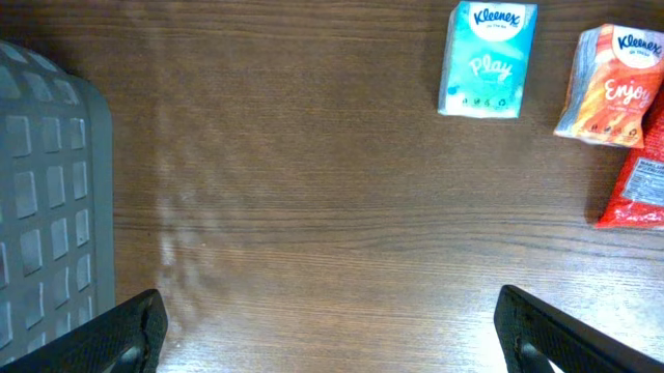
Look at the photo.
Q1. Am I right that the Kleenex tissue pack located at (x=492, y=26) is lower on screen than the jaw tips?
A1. No.

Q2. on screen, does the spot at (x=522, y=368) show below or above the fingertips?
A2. The spot at (x=522, y=368) appears below the fingertips in the image.

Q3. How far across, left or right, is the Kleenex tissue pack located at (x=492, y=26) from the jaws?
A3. 10.8cm to the right or so.

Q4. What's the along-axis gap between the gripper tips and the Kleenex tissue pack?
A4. It's 18.0cm.

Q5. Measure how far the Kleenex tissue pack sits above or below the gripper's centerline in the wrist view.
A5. Looks like 7.1cm up.

